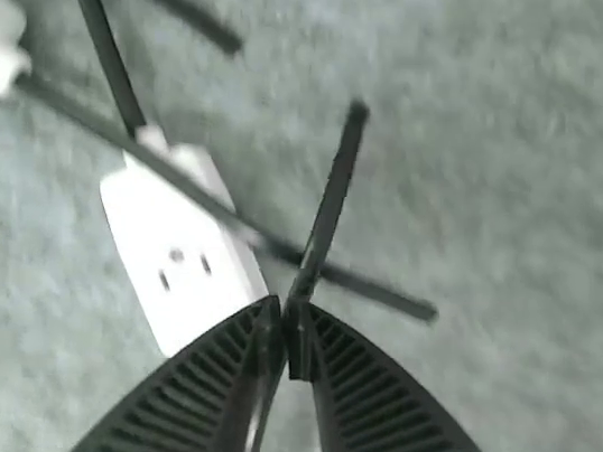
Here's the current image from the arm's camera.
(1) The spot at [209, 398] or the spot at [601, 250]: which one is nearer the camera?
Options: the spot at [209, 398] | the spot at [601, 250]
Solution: the spot at [209, 398]
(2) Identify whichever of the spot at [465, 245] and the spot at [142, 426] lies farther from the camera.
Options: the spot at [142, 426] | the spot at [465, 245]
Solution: the spot at [465, 245]
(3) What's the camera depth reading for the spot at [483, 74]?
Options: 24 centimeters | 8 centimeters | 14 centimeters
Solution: 14 centimeters
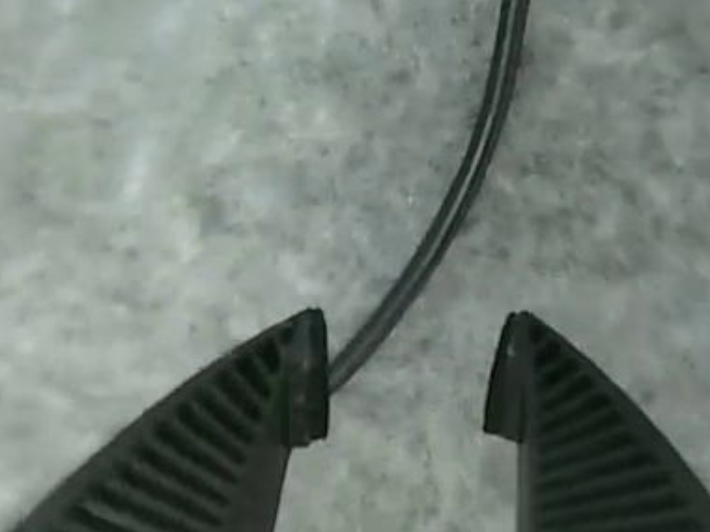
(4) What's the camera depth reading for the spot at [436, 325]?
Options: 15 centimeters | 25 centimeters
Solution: 15 centimeters
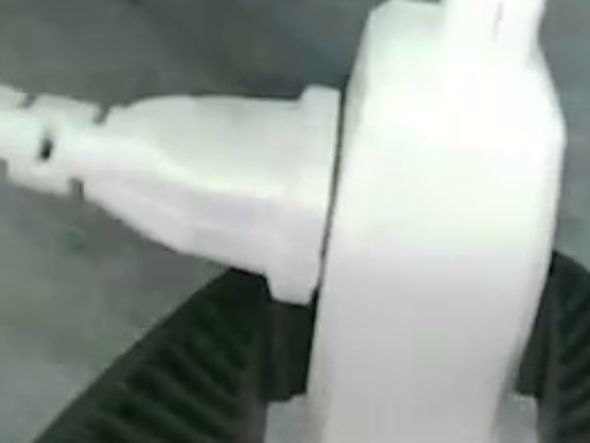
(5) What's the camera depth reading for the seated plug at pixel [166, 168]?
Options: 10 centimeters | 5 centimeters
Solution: 10 centimeters
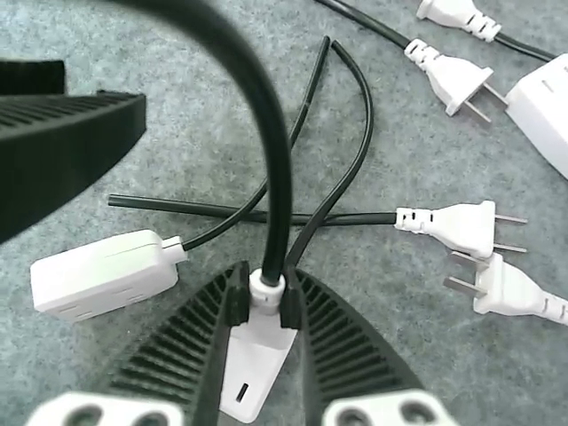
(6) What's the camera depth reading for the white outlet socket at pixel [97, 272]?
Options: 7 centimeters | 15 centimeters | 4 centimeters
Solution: 15 centimeters
